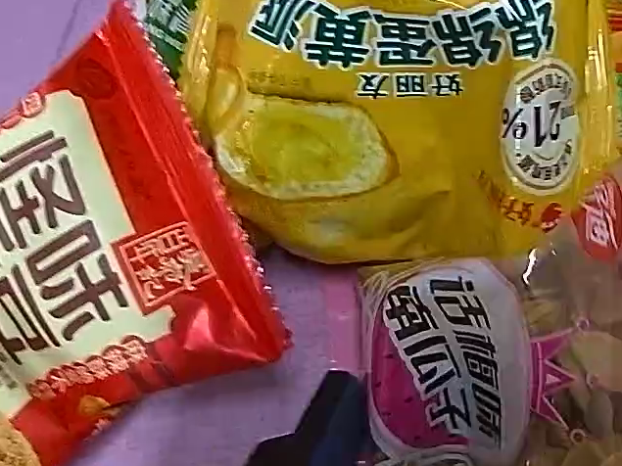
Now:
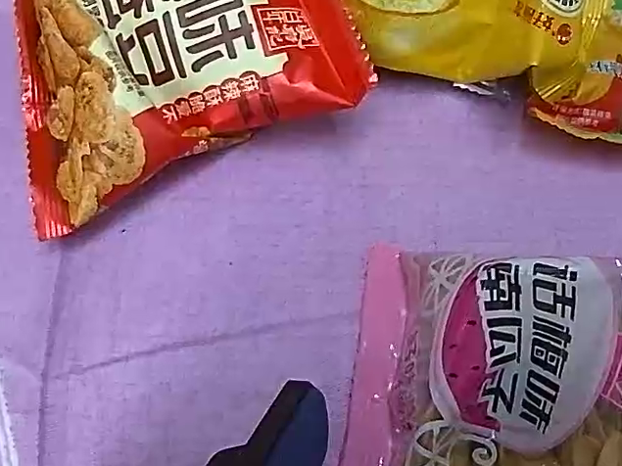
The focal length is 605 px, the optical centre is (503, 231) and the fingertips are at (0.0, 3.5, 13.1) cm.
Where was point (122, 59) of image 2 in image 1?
out of view
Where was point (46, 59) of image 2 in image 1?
out of view
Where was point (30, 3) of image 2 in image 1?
out of view
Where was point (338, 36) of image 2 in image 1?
[233, 268]
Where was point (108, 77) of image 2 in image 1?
out of view
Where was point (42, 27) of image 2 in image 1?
out of view
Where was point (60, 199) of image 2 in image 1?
out of view
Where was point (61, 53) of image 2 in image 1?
out of view
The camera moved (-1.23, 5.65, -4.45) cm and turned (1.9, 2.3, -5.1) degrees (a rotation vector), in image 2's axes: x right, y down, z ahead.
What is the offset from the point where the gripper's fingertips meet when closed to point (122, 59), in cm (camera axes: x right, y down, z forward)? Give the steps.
Same point in image 1: out of view, so can't triangulate
Depth by eye ≈ 12.9 cm
Right of the camera ≈ -9.8 cm
Down from the camera ≈ -4.5 cm
From the fingertips = (right, down, depth) − fingertips = (-9.8, -4.5, 12.9) − (0.0, 3.5, 13.1) = (-9.8, -8.0, -0.2) cm
Between the fingers? no
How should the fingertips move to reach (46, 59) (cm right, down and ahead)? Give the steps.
Same point in image 1: out of view, so can't triangulate
Depth by eye ≈ 12.4 cm
Right of the camera ≈ -12.3 cm
Down from the camera ≈ -4.7 cm
From the fingertips = (right, down, depth) − fingertips = (-12.3, -4.7, 12.4) − (0.0, 3.5, 13.1) = (-12.3, -8.2, -0.7) cm
Between the fingers? no
